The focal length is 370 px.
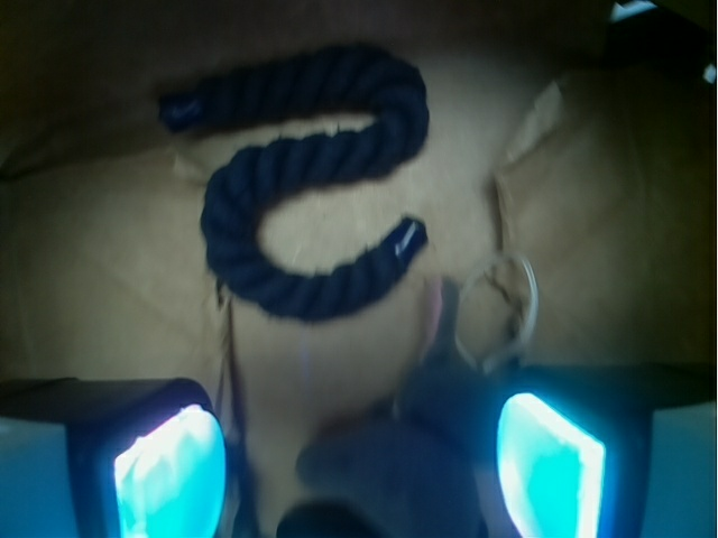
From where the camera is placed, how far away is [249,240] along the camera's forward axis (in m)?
0.12

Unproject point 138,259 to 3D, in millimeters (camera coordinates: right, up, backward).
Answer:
(-77, 6, -138)

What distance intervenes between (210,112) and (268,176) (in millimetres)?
31

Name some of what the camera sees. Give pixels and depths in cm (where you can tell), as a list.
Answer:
- navy twisted rope [304, 179]
- gray animal [387, 453]: 10.3 cm

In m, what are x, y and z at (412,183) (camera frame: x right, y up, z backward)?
(0.026, 0.033, -0.134)

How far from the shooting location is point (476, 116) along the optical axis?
129 mm

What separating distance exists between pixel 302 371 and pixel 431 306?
0.175 feet

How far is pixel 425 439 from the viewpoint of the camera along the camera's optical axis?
0.334ft

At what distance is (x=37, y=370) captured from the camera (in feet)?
0.47

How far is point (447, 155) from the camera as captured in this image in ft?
0.43

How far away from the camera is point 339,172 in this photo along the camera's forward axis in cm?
12.3

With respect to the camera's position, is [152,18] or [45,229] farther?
[45,229]

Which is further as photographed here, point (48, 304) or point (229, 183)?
point (48, 304)

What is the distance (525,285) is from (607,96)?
70 mm

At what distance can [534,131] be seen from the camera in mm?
108

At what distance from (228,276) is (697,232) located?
6.18 inches

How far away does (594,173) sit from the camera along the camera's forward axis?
0.401ft
